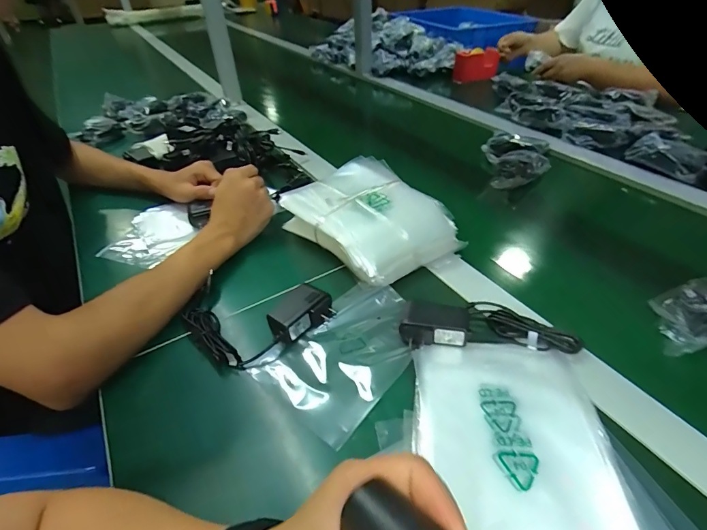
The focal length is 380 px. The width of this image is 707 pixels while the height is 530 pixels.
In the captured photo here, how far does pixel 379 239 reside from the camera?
49.7 centimetres

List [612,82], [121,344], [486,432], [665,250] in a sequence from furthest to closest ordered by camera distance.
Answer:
[612,82]
[665,250]
[121,344]
[486,432]

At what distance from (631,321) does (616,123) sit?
0.415 metres

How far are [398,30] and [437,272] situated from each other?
3.656 ft

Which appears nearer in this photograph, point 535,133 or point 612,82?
point 535,133

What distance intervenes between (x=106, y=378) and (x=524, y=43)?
4.614 ft

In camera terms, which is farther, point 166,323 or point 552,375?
point 166,323

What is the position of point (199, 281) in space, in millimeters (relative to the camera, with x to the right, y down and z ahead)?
(-194, 20, 483)

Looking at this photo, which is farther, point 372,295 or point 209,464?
point 372,295

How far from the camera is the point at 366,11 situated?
1187mm

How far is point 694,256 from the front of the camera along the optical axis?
2.149 feet

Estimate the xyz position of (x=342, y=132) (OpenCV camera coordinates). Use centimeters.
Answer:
(-4.2, -52.4, 152.0)

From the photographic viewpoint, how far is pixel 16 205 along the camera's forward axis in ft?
1.652

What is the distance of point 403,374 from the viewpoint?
393 mm

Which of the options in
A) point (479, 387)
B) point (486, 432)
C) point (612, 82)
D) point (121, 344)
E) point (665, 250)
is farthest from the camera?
point (612, 82)

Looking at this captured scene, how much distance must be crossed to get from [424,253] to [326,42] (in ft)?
4.285

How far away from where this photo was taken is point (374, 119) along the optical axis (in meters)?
1.460

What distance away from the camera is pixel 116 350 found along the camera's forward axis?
1.320ft

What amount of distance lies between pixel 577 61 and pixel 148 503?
130.4 centimetres

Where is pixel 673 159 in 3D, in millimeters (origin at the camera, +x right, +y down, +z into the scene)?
(573, -190, 688)

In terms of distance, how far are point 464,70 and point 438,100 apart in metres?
0.140

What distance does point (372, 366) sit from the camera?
0.401 meters

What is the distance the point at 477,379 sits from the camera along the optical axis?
36.6cm
